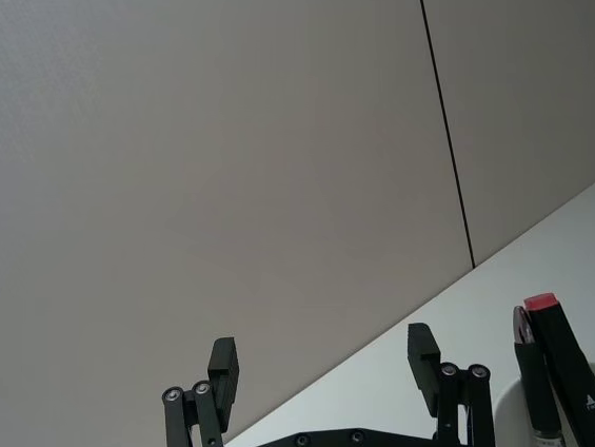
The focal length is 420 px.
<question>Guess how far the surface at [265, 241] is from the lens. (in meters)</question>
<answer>0.372</answer>
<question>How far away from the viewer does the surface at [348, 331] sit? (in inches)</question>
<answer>17.0</answer>
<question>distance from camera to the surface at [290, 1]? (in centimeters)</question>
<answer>34.8</answer>
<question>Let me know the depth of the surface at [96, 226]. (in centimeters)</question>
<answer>30.5</answer>
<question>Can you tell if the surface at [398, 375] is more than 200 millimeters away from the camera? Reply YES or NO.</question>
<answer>YES.</answer>
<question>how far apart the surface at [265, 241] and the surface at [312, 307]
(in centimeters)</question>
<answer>8.4</answer>
